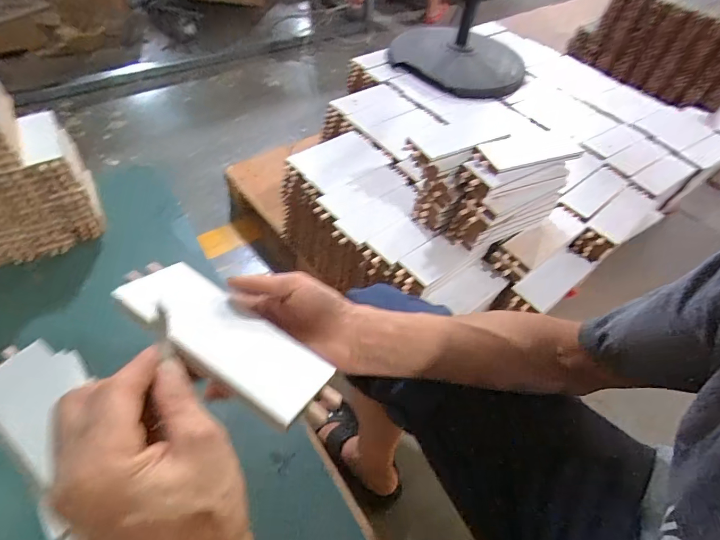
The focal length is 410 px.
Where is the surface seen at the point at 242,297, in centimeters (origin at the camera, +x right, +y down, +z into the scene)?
(-10.3, 2.4, 36.0)

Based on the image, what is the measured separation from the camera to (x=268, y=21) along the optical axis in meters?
2.351

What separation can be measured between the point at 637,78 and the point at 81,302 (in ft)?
6.698

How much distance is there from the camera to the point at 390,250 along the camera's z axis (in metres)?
0.690

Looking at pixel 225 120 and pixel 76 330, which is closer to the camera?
pixel 76 330

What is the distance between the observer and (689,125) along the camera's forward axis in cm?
128.9

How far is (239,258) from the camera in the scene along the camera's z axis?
1.098m

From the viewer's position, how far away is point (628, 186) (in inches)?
34.62

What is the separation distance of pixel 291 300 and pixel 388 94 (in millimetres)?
837

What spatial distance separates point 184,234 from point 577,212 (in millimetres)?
902

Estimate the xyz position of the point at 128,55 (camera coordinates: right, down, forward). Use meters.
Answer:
(-1.078, -0.999, 1.910)

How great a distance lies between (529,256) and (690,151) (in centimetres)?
58.9

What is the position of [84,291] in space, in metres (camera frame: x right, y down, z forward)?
(-0.640, 0.051, 0.958)

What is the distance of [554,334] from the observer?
0.402m

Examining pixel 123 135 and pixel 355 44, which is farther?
pixel 355 44

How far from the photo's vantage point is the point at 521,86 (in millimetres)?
1166

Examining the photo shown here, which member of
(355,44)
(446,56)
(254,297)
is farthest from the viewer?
(355,44)

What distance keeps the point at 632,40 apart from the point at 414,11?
3.903ft

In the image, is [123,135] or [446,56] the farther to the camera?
[123,135]

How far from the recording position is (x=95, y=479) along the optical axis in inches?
7.12

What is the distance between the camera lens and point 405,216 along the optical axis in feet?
2.477

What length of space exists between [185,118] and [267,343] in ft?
5.308

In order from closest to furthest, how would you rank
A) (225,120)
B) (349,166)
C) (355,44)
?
(349,166), (225,120), (355,44)
